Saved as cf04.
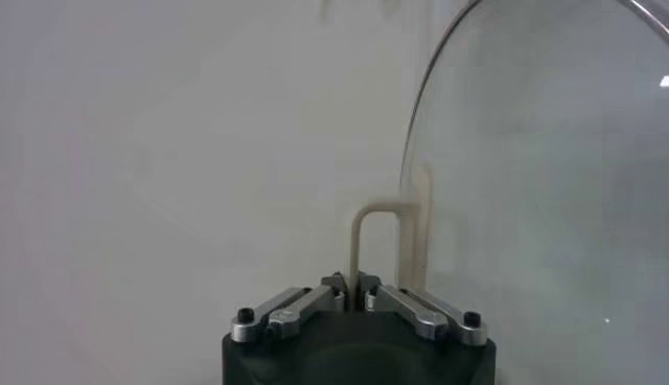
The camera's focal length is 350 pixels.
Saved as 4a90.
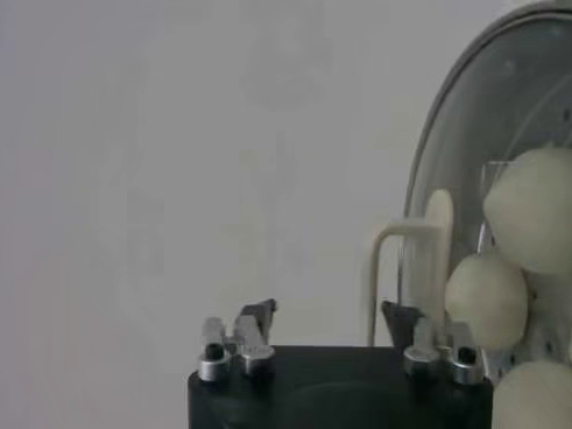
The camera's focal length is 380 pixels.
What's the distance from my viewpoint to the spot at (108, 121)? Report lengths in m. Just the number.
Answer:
0.558
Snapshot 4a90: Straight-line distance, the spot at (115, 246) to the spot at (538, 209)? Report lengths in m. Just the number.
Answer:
0.514
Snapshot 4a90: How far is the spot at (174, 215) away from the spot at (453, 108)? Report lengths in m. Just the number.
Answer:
0.405
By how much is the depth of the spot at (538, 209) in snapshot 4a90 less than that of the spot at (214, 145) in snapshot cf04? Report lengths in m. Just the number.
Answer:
0.220
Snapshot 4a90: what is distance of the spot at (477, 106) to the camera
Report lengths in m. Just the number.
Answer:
0.247
